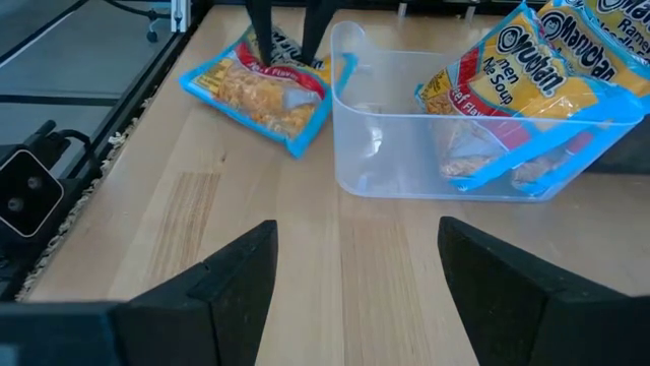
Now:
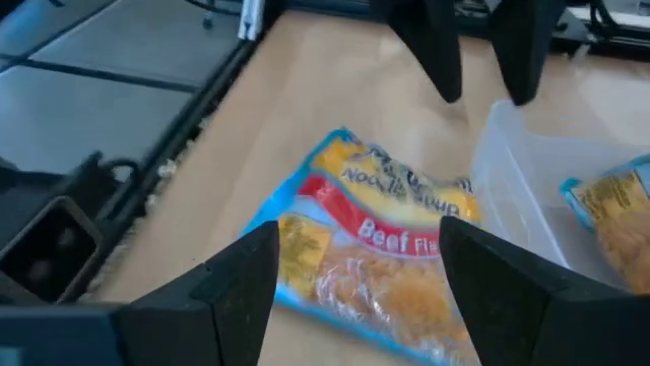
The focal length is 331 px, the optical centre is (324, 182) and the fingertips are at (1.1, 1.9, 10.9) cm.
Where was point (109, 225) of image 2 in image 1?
[70, 182]
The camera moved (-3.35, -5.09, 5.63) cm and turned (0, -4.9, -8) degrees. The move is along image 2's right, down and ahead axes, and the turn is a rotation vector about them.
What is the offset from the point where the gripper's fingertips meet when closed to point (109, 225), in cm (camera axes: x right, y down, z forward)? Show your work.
Same point in image 1: (70, 182)
Lens distortion: small
With the camera's turn undone = (70, 182) rotated by (0, 4.9, 8) degrees = (115, 151)
Parallax in y = 151 − 225 = -74 px
Pixels from centre = 151 − 182 = -31 px
Depth = (focal length × move down − pixels from centre × move ahead) / parallax = (331 × (-5.09) − (-31) × 5.63) / (-74) = (-1684.79 − (-174.53)) / (-74) = -1510.26 / (-74) = 20.4 cm
Right of the camera ≈ -13.5 cm
Down from the camera ≈ 2.6 cm
Offset = (right, down, depth) − fingertips = (-13.5, 2.6, 20.4) − (1.1, 1.9, 10.9) = (-14.6, 0.7, 9.5) cm
If I closed now, would that point be between the fingertips? no
